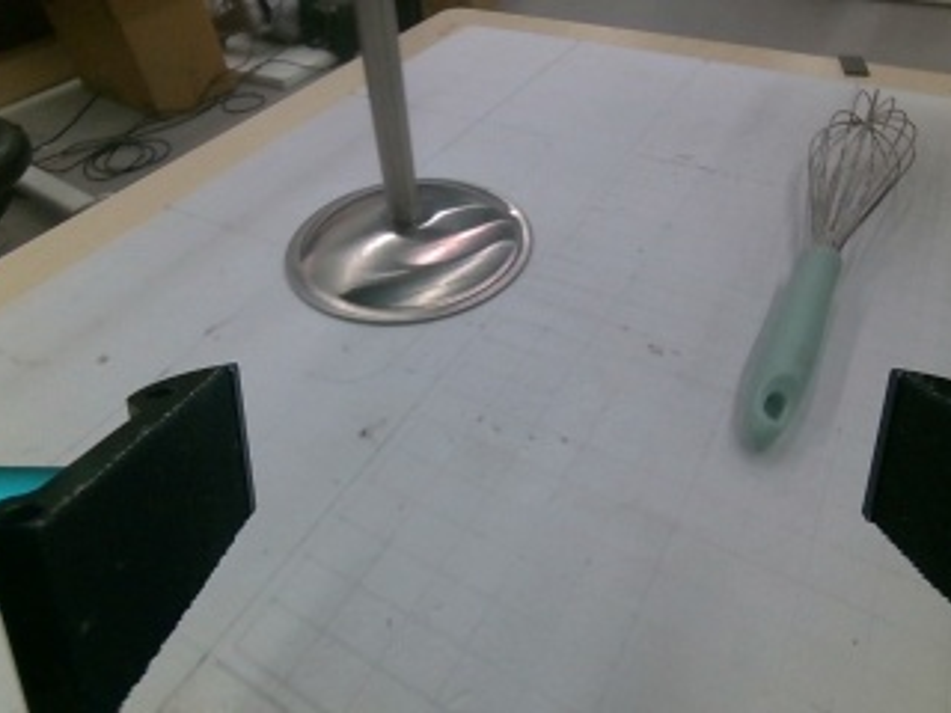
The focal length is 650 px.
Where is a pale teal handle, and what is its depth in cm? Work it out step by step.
Position in the image: (780, 363)
Edge pixels: (760, 337), (816, 356)
Size in pixels = sqrt((816 - 760)^2 + (356 - 337)^2) = 59 px
True size ≈ 2.6 cm
Distance = focal length * true size / size in pixels = 650 * 2.6 / 59 = 28.6 cm
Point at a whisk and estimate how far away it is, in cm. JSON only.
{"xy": [863, 144], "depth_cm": 46.1}
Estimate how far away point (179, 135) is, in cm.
187.9
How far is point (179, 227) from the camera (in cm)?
42.1
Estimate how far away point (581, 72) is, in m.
0.575
